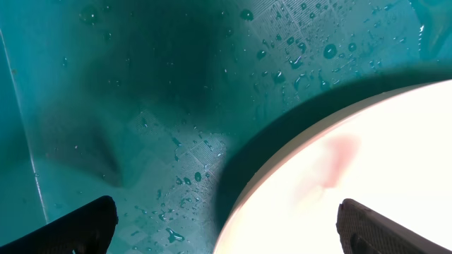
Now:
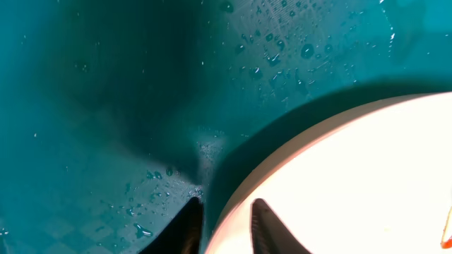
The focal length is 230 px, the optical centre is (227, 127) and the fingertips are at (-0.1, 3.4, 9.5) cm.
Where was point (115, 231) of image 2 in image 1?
[149, 235]
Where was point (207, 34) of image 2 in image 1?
[229, 42]
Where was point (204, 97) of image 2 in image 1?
[228, 103]
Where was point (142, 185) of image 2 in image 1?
[172, 191]
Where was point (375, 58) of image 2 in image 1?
[403, 53]
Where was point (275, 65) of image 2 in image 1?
[297, 68]
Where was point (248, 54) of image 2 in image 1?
[269, 59]
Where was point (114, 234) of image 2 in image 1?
[148, 238]
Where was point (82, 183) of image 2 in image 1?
[118, 190]
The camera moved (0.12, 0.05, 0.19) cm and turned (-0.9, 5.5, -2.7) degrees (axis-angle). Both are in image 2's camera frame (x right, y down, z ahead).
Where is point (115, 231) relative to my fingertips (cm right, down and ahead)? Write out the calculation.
Same point in image 1: (149, 235)
Lens distortion: small
Corrected for the turn = (149, 235) rotated by (0.9, -5.5, 2.7) degrees = (119, 230)
Disparity in x = 119 - 115 = 4 px, too small to triangulate
Depth by eye ≈ 11.3 cm
Right of the camera = (x - centre x) × depth / focal length = (115 - 227) × 11.3 / 230 = -5.5 cm
Down from the camera = (y - centre y) × depth / focal length = (231 - 127) × 11.3 / 230 = 5.1 cm
Offset = (right, down, depth) - fingertips = (-5.5, 5.1, 11.3) - (-0.1, 3.4, 9.5) = (-5.4, 1.7, 1.8) cm
Would closing now pinch that exact spot? no
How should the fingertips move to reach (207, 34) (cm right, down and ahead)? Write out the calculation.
Same point in image 1: (229, 42)
Lens distortion: small
Corrected for the turn = (229, 42) rotated by (0.9, -5.5, 2.7) degrees = (211, 37)
Disparity in x = 211 - 207 = 4 px, too small to triangulate
Depth by eye ≈ 8.0 cm
Right of the camera = (x - centre x) × depth / focal length = (207 - 227) × 8.0 / 230 = -0.7 cm
Down from the camera = (y - centre y) × depth / focal length = (34 - 127) × 8.0 / 230 = -3.2 cm
Offset = (right, down, depth) - fingertips = (-0.7, -3.2, 8.0) - (-0.1, 3.4, 9.5) = (-0.6, -6.6, -1.5) cm
Would closing now pinch that exact spot? no
